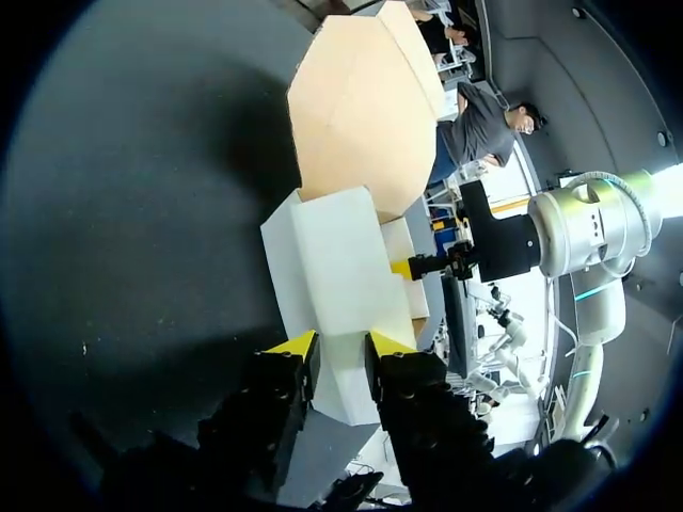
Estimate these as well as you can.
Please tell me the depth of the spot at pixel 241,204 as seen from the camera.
13.1 centimeters

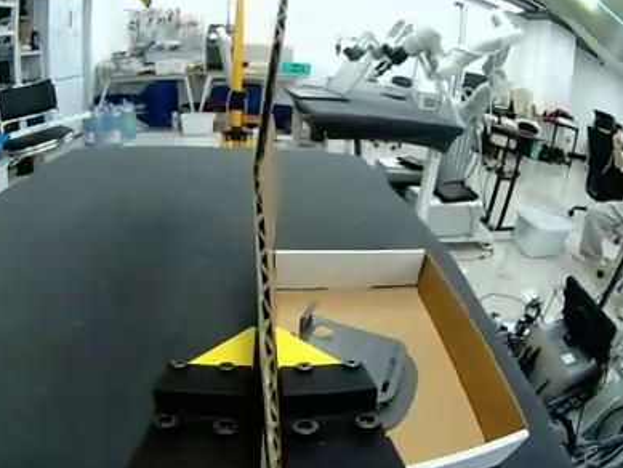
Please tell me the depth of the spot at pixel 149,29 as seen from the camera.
376.4 centimeters

